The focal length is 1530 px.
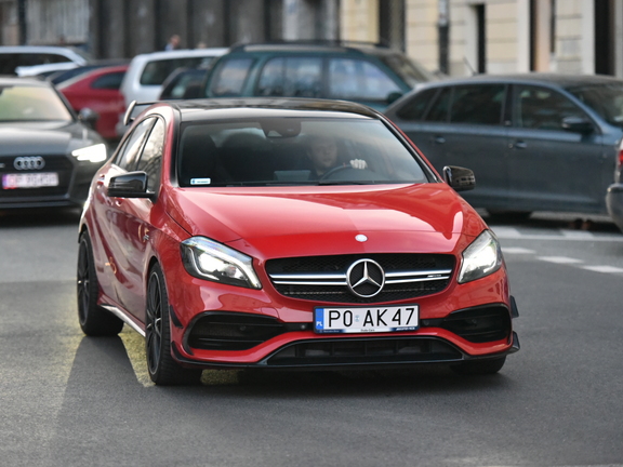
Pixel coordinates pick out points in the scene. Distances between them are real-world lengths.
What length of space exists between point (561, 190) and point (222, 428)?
28.1 feet

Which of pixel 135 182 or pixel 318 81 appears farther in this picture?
pixel 318 81

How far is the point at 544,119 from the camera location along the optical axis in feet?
47.9

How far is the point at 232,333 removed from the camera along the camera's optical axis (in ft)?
22.5

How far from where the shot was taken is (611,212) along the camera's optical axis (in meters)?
12.5

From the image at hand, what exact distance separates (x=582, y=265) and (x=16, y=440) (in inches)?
272

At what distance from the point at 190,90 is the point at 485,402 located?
610 inches

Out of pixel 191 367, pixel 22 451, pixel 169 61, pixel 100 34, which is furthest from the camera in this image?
pixel 100 34

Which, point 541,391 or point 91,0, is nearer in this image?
point 541,391

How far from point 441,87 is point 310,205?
8623mm

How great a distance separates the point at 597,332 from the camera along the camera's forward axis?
29.1ft

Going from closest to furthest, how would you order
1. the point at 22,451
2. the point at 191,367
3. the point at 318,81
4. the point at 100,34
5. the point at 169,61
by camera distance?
the point at 22,451, the point at 191,367, the point at 318,81, the point at 169,61, the point at 100,34

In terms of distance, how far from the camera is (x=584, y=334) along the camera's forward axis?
8.81m

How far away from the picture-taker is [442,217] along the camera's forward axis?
284 inches

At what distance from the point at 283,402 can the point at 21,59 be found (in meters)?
29.7

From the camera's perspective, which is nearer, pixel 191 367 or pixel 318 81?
pixel 191 367

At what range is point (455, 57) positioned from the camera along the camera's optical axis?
31772mm

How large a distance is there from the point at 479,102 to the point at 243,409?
8998 millimetres

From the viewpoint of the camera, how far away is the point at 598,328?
904 cm

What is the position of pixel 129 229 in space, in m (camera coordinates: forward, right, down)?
(7.93, -0.95, -0.02)

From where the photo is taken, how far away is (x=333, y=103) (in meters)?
8.81

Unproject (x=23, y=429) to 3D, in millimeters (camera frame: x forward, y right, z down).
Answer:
(6339, -1196, 814)

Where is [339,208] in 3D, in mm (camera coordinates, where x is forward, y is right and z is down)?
(7235, 130, -120)
